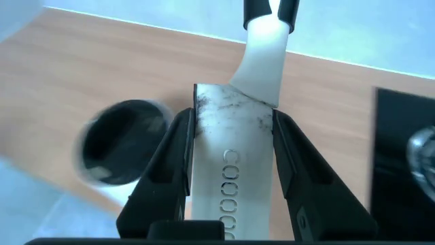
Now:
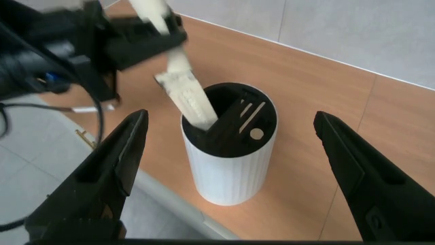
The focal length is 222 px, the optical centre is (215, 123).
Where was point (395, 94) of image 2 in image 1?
[321, 78]
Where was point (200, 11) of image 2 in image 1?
[127, 16]
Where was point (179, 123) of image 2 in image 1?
hidden
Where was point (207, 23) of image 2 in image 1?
[137, 28]
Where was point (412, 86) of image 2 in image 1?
[335, 67]
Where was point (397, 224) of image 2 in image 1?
on the gripper
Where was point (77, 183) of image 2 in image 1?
on the gripper
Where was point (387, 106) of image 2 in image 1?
[314, 91]
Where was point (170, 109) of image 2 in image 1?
hidden
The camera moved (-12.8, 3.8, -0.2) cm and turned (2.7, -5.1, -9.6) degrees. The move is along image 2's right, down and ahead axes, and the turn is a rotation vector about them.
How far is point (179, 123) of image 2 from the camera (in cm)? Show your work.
In image 1: hidden, so can't triangulate
Depth by eye ≈ 60.1 cm
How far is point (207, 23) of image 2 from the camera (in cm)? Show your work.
In image 1: (137, 28)
Lens distortion: small
With the camera's turn undone = (137, 28) rotated by (-2.7, 5.1, 9.6) degrees = (175, 33)
Parallax in x = 175 - 207 = -32 px
Pixels from centre = 175 - 215 = -40 px
Depth = (focal length * move right - pixels from centre * move ahead) / parallax = (222 * (-12.8) - (-40) * (-0.2)) / (-32) = (-2841.6 - 8) / (-32) = -2849.6 / (-32) = 89.0 cm
